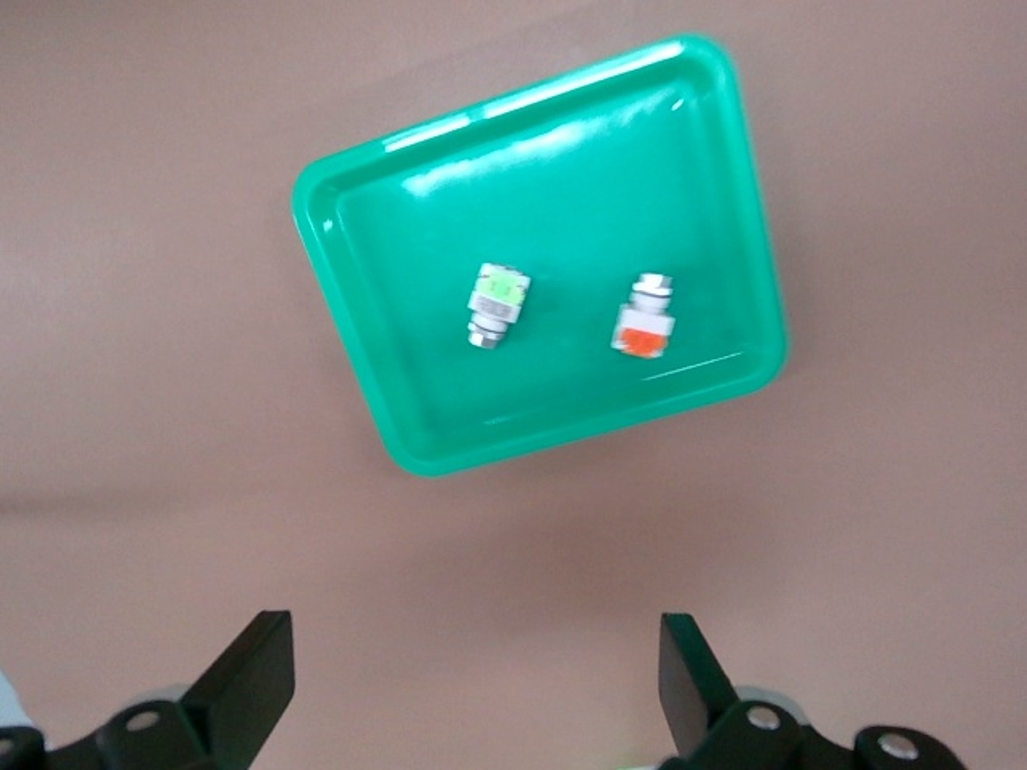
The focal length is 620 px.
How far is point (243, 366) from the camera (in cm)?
53.3
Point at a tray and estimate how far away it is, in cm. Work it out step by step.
Position in the image: (400, 210)
Edges: (342, 338), (763, 197)
Size in pixels = sqrt((763 - 342)**2 + (338 - 197)**2) = 444 px
Real size ~ 33.2 cm
Depth = focal length * real size / size in pixels = 620 * 33.2 / 444 = 46.4 cm
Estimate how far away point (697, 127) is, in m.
0.46
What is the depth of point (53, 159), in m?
0.48
